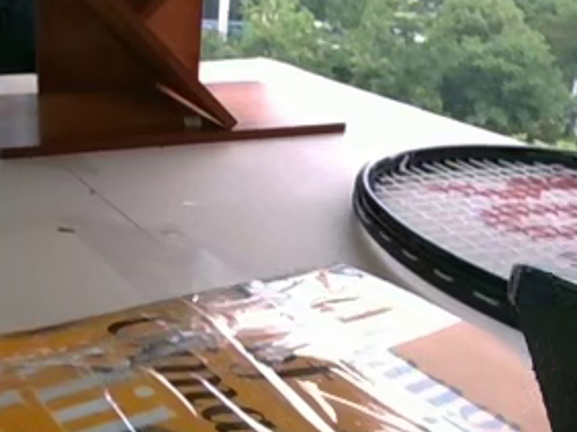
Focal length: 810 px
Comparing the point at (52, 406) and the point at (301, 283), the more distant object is the point at (301, 283).
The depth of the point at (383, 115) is 0.714 metres.
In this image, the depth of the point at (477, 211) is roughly 0.472 metres.
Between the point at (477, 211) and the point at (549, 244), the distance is 0.047 metres.
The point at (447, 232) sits 0.436 metres from the camera.
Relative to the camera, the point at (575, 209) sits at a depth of 0.490 metres.
